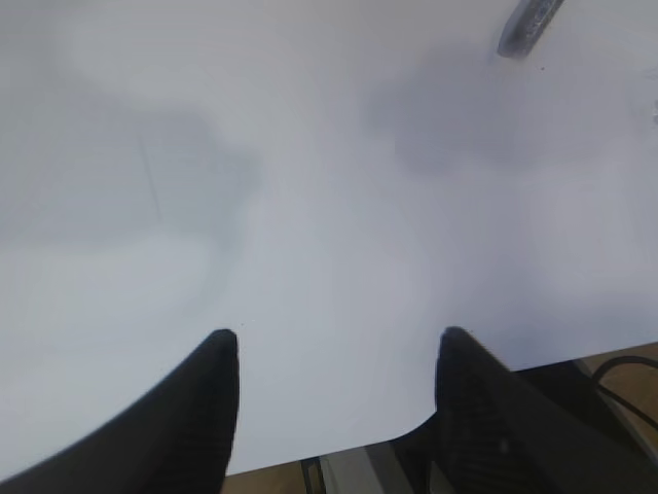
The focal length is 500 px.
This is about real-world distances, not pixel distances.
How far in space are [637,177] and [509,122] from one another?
0.084 meters

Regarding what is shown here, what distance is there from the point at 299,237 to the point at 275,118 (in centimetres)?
6.3

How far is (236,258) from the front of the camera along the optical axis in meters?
0.267

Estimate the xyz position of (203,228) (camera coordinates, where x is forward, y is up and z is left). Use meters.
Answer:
(0.263, 0.001, 0.066)

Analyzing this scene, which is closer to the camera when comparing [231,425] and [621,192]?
[231,425]

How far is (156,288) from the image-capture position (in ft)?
0.862

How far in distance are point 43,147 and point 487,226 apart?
234mm

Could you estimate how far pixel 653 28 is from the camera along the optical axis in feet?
0.944

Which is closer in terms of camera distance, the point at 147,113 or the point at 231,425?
the point at 231,425

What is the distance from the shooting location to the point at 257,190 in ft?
0.871

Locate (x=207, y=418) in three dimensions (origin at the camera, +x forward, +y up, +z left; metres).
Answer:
(0.094, -0.035, 0.023)

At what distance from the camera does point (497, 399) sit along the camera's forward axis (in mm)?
86

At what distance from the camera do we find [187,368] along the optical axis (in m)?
0.097

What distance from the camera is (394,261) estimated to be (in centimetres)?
27.8

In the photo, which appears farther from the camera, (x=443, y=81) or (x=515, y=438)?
(x=443, y=81)

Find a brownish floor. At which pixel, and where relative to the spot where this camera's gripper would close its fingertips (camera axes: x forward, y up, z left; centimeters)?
[640, 384], offset (105.5, -32.3, -71.3)

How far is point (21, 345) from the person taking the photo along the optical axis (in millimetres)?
256

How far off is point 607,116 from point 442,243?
0.118 meters
